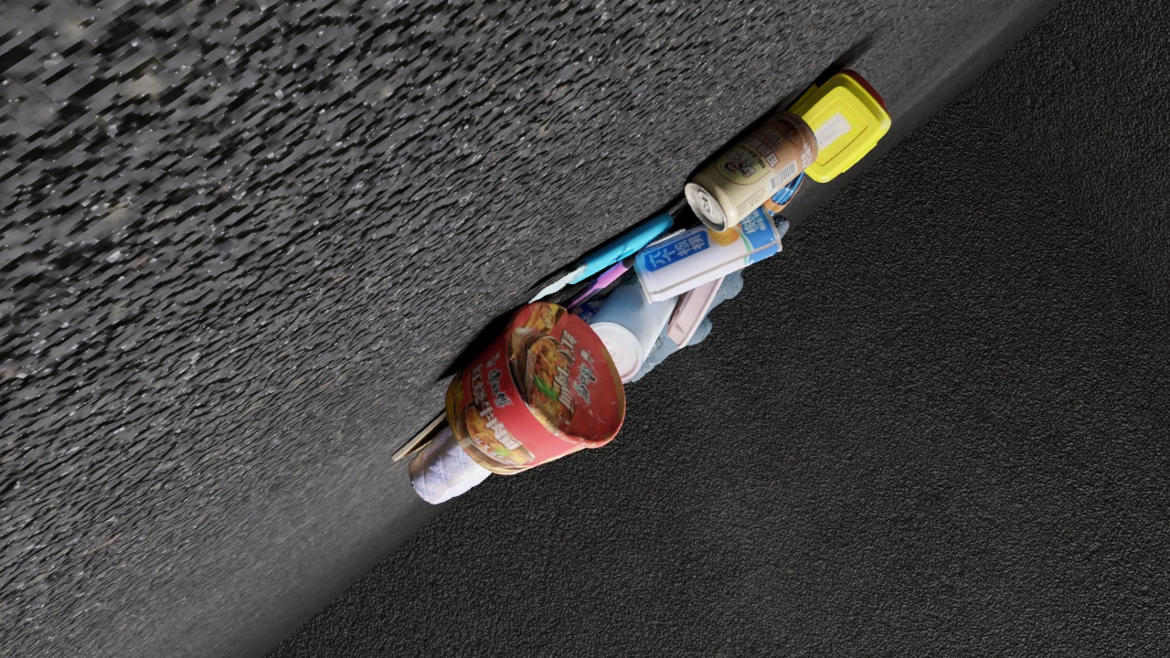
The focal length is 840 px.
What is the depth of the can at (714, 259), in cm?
79.6
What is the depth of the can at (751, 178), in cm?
76.0
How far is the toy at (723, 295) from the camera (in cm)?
127.0
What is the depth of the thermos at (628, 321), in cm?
87.4
